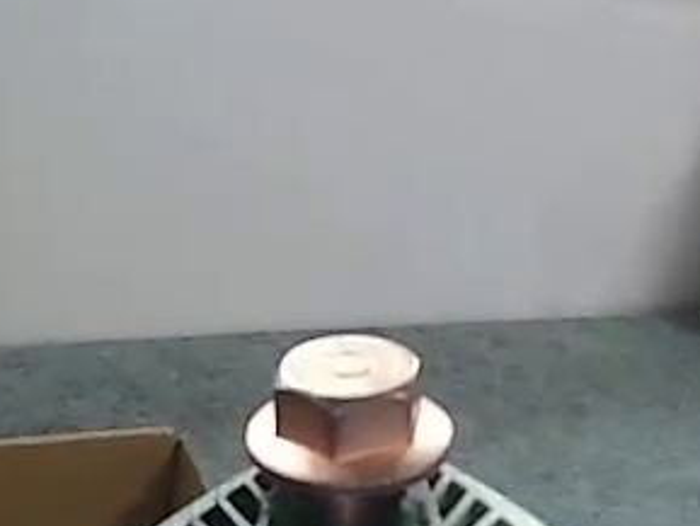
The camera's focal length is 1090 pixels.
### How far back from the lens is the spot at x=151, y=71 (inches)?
19.1 inches

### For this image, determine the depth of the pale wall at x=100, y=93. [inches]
18.9 inches

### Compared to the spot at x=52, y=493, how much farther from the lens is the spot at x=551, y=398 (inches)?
7.6 inches

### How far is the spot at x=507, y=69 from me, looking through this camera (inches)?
22.1 inches

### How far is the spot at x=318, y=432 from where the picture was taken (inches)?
4.2 inches

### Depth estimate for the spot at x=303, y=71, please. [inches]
20.3 inches

